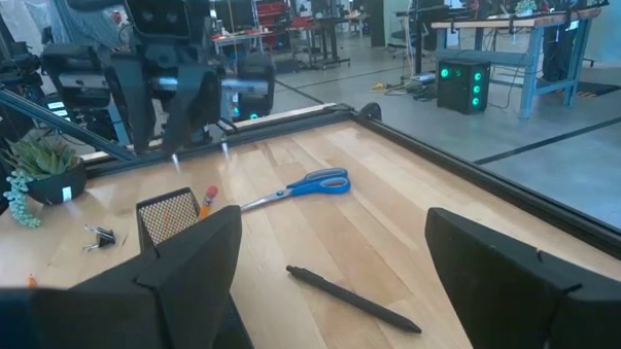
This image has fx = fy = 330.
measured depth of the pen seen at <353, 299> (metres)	0.3
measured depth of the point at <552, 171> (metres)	2.2
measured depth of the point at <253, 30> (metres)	4.0
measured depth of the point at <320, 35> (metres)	4.3
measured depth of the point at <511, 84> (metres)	3.4
